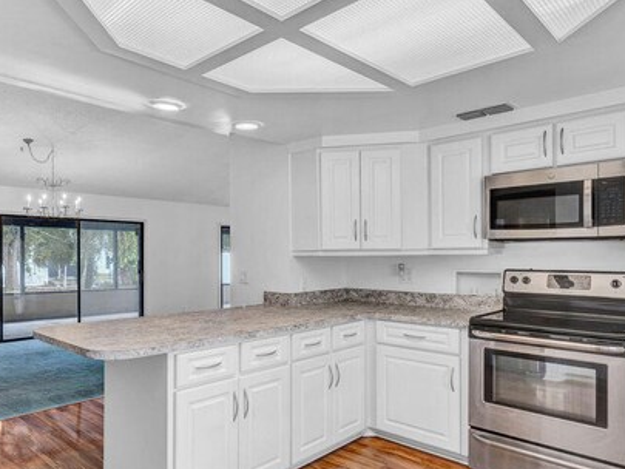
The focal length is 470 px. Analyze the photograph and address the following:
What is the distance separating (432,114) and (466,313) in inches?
55.8

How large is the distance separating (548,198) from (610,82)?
701 mm

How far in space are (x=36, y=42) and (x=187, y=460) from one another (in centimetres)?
203

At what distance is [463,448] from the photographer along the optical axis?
9.81ft

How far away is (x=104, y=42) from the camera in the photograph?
1.94m

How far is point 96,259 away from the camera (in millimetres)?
8102

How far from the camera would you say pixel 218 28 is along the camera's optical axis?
6.33ft

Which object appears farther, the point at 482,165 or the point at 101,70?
the point at 482,165

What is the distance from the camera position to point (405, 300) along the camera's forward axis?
3987 millimetres

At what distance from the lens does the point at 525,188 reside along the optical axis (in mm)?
3192

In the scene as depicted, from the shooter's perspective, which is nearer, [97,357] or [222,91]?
[97,357]

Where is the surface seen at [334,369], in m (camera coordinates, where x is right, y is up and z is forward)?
(0.14, -0.91, 3.11)

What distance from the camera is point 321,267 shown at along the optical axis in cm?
414

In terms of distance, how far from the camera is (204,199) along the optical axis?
905 centimetres

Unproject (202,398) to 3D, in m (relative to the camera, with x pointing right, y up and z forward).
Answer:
(-0.56, -0.83, 2.28)

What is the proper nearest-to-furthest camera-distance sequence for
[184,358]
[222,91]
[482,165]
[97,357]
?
[97,357] → [184,358] → [222,91] → [482,165]

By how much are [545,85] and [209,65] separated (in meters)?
1.87

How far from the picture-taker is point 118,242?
27.3ft

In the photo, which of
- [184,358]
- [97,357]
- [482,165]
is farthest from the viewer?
[482,165]

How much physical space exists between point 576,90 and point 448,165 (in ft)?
2.93

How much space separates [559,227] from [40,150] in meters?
5.82

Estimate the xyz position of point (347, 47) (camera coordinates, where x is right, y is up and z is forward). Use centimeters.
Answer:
(15, 83, 216)

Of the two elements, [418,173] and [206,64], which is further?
[418,173]
